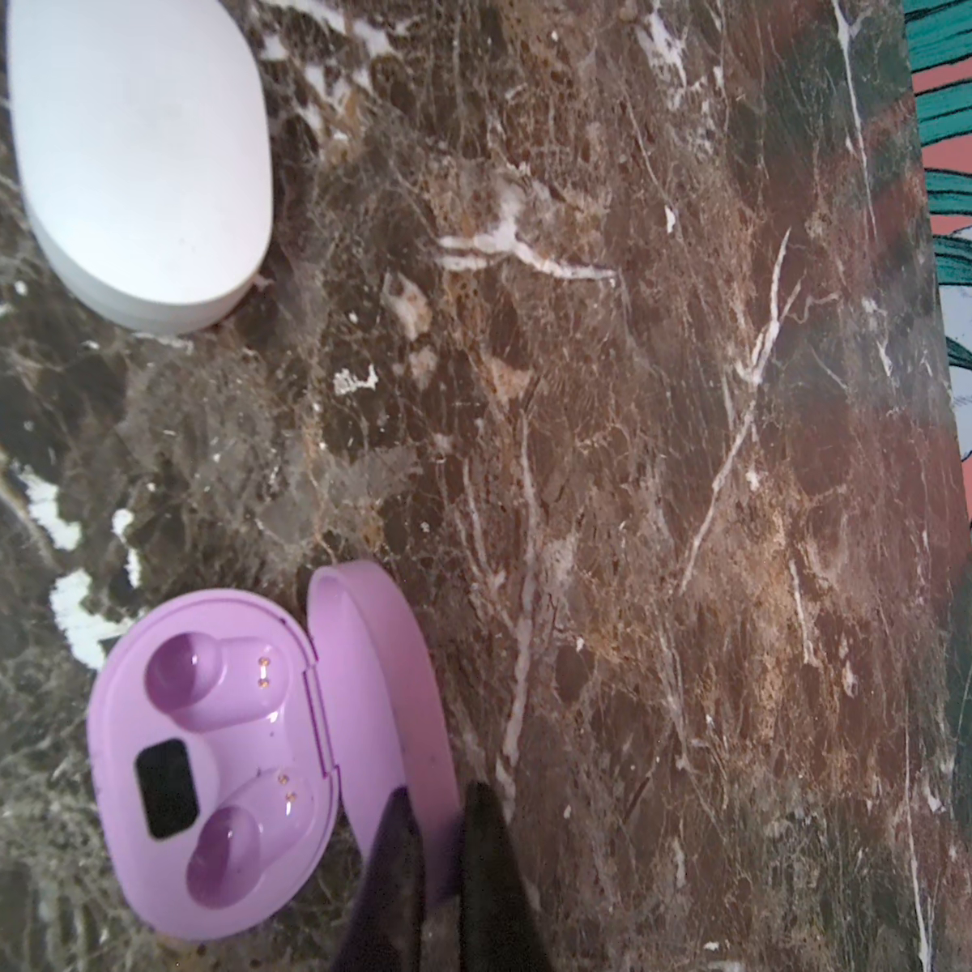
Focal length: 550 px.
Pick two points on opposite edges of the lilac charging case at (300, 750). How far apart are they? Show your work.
Physical size ≈ 6.1 cm
Edges: (96, 789), (444, 724)
Apparent size = √((444 - 96)² + (789 - 724)²) = 354 px
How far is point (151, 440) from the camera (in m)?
0.114
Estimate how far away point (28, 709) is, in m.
0.101
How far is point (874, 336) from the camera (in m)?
0.286
